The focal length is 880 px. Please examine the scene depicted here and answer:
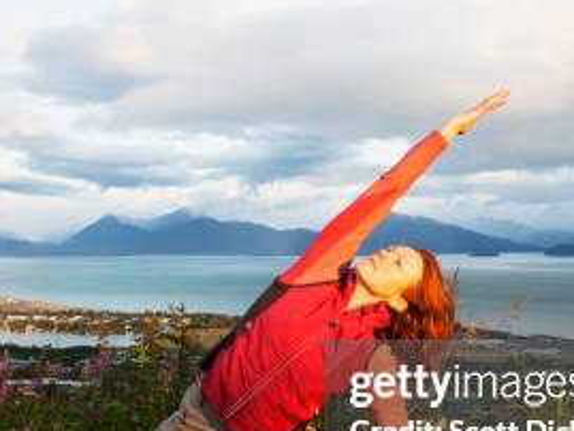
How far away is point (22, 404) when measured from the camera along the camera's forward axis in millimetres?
5701

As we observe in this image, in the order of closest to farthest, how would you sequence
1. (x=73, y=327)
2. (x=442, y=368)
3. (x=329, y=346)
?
1. (x=329, y=346)
2. (x=442, y=368)
3. (x=73, y=327)

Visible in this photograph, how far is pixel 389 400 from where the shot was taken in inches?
134

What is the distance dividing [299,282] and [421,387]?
1121mm

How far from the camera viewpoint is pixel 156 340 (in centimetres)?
664

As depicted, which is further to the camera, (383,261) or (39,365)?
(39,365)

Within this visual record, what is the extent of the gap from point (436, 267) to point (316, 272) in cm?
51

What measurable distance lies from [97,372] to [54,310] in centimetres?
1185

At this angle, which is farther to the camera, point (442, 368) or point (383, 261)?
point (442, 368)

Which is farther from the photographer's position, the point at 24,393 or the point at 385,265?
the point at 24,393

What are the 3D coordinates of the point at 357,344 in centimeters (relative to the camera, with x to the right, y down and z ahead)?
(29, 53, 365)

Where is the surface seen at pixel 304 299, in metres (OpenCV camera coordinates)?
(0.07, 0.36, 3.72)

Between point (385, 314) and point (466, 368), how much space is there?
1981mm

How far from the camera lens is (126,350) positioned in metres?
6.91

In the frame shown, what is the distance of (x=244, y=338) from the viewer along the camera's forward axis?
3.76m

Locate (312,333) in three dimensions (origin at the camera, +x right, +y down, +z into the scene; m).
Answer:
(0.10, 0.49, 3.65)

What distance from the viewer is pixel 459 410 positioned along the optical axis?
492cm

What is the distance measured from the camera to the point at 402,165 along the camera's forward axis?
3979 mm

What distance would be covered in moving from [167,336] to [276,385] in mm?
3191

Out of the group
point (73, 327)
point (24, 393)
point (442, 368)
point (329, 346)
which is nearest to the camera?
point (329, 346)

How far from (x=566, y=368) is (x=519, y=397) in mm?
310

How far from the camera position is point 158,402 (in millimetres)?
5685

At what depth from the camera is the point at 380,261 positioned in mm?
3743
